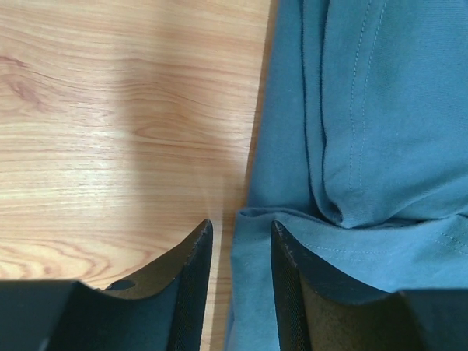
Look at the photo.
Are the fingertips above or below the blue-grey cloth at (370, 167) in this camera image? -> below
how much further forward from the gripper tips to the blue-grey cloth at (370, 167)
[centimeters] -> 2.3
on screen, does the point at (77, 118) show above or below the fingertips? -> above
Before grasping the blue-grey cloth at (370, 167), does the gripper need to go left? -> no
